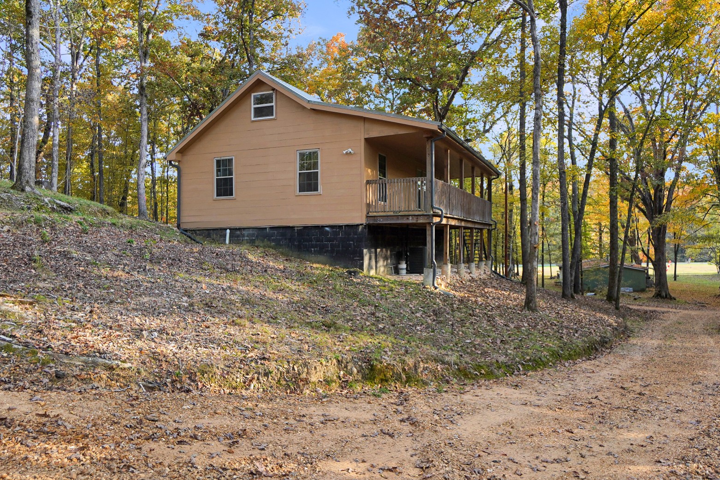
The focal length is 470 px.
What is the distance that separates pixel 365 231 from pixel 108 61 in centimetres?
2337

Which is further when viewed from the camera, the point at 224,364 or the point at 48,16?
the point at 48,16

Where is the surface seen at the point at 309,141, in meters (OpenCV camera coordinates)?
(-1.69, -3.38, 16.02)

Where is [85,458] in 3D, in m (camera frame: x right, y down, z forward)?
(-2.28, 1.82, 4.20)

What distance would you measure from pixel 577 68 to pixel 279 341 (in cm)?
1817

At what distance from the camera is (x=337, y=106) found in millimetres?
15377

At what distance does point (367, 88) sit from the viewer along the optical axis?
1016 inches

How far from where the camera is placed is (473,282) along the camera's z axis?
1825 centimetres

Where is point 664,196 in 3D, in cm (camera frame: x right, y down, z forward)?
(1760, -250, 2592)

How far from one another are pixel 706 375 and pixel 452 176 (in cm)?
1673

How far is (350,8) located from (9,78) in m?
19.8

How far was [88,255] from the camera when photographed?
10802mm

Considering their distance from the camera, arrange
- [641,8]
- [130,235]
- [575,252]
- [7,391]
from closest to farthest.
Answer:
[7,391] → [130,235] → [641,8] → [575,252]

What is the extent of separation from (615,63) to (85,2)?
25502 millimetres

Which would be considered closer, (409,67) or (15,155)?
(409,67)

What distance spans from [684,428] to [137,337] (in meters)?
7.39

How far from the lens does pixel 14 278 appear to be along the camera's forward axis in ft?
27.5

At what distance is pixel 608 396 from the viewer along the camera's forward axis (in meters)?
7.37

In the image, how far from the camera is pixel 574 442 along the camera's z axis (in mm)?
5473

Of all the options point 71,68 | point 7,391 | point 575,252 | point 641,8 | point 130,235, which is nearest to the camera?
point 7,391

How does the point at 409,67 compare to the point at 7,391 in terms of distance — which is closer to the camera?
the point at 7,391

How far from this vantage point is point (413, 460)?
490 cm

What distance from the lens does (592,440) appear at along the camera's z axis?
551 centimetres
